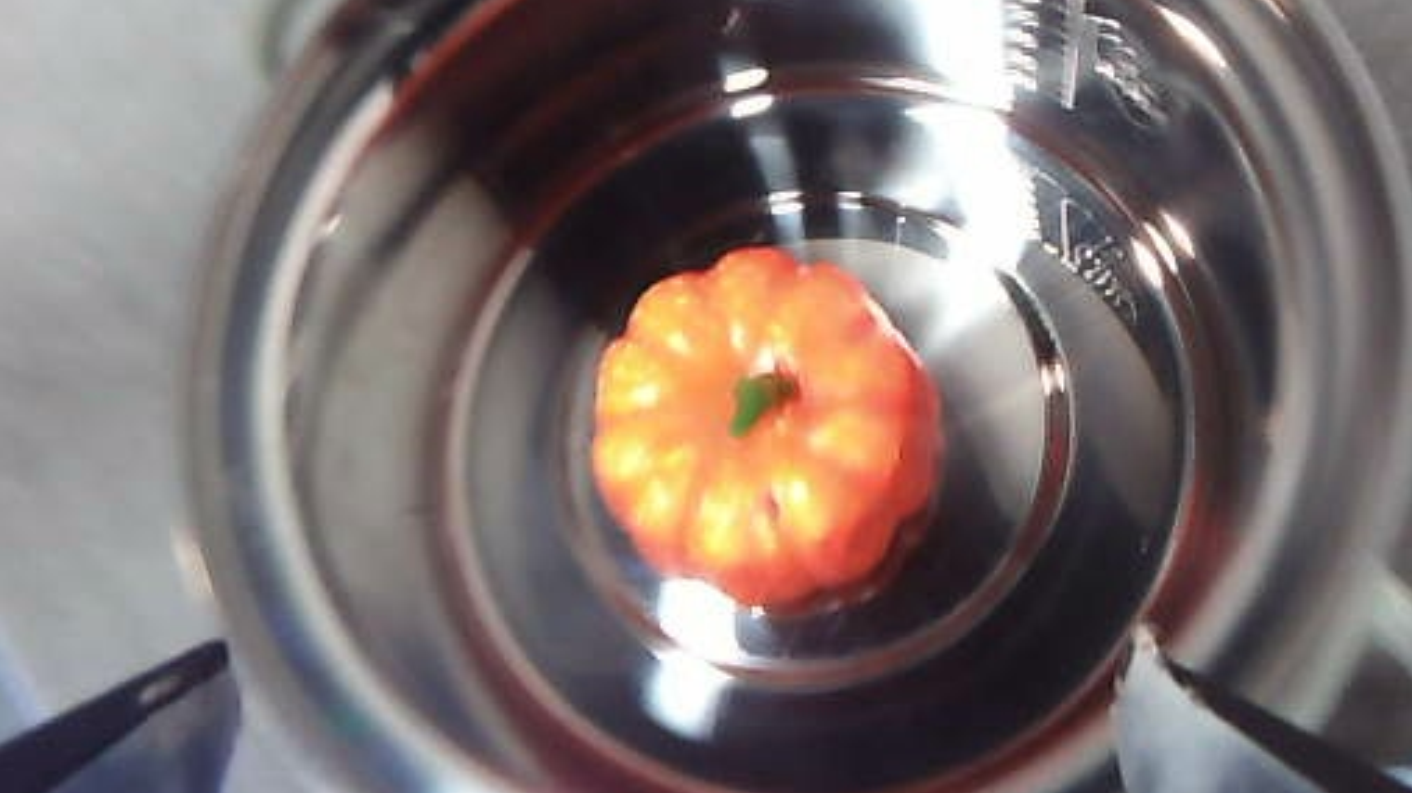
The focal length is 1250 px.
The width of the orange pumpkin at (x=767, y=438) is 7.3 cm.
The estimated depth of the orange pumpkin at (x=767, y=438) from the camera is 25.9 cm.
